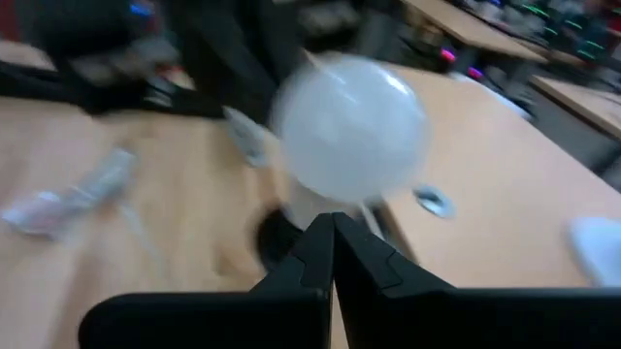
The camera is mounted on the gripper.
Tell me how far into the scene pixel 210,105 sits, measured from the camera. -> 57.8 cm
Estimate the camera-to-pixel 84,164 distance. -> 41.7 cm
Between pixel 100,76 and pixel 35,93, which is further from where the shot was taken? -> pixel 35,93
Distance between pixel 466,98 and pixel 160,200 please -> 99.6 cm
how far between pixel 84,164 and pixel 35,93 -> 17.5 cm
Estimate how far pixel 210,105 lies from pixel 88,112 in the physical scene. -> 42.4 cm
